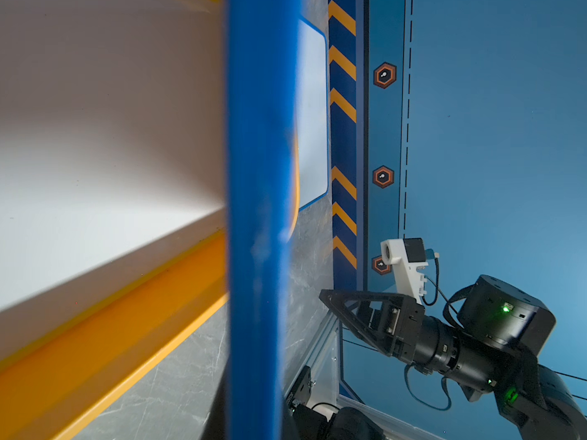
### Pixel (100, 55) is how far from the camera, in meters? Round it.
0.16m, roughly.

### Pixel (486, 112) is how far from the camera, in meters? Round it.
0.54m, roughly.

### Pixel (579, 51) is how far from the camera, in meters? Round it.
0.48m, roughly.

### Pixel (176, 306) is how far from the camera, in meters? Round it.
0.19m, roughly.

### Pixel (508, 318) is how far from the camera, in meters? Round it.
0.36m, roughly.

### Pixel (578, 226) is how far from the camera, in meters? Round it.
0.55m, roughly.

